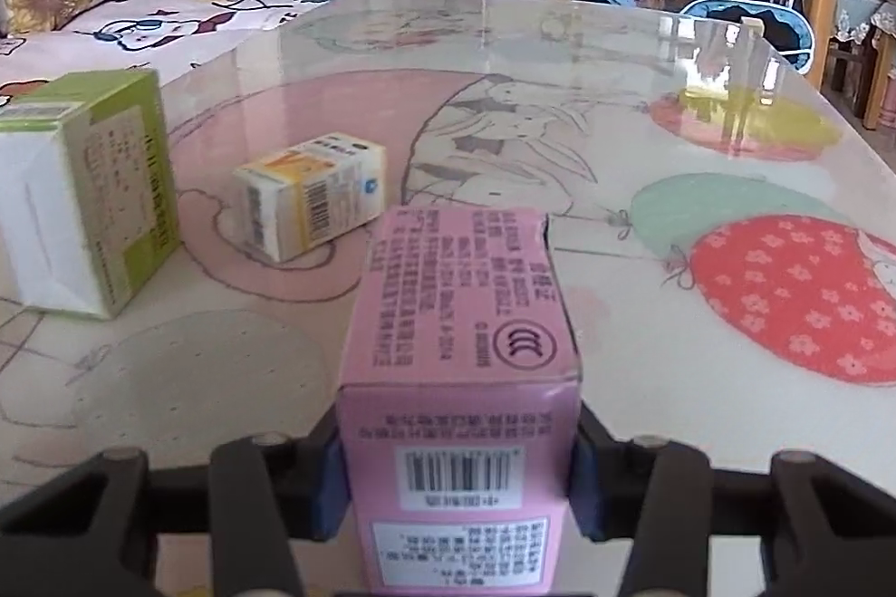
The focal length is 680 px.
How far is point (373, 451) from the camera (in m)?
0.106
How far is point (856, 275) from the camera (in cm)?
26.4
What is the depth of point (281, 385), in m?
0.200
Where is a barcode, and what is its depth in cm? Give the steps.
Location: (462, 476)
Edge pixels: (399, 479), (522, 477)
Span in pixels = sqrt((522 - 399)^2 + (479 - 477)^2) = 123 px
True span ≈ 2.1 cm
Depth = focal length * true span / span in pixels = 680 * 2.1 / 123 = 11.6 cm
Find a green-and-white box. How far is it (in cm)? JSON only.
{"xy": [79, 197], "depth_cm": 19.8}
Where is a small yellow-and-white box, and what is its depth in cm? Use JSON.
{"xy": [308, 197], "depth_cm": 25.9}
